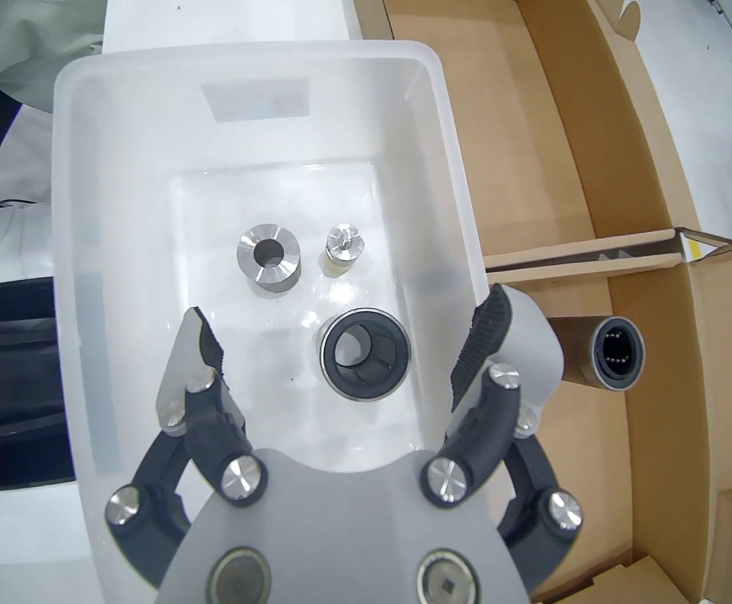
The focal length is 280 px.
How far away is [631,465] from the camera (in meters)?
0.25

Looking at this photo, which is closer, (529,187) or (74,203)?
(74,203)

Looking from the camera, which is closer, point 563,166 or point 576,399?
point 576,399

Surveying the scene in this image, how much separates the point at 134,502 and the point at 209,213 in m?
0.20

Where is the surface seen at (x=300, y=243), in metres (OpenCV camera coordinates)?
(-0.047, -0.040, 0.224)

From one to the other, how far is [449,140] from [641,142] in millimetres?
216

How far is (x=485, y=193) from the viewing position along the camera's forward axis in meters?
0.25

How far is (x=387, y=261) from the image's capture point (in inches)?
9.13

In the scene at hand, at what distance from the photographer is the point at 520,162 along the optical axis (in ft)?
0.86

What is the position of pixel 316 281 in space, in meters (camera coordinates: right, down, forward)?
(-0.034, -0.008, 0.222)

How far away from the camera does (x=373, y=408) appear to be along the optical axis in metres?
0.22

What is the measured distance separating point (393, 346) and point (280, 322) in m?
0.10

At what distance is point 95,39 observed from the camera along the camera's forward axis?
0.28 m

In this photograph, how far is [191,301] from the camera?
0.673 ft

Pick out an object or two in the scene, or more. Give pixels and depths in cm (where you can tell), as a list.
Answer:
- clear plastic bin (81, 227)
- small silver stud (345, 242): 17.8 cm
- shared wall (576, 256): 18.9 cm
- black bore (364, 354): 21.9 cm
- silver bushing (269, 258): 17.7 cm

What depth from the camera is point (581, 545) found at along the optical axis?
0.23 meters

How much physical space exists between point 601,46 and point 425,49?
225mm

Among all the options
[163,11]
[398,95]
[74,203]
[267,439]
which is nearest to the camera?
[74,203]
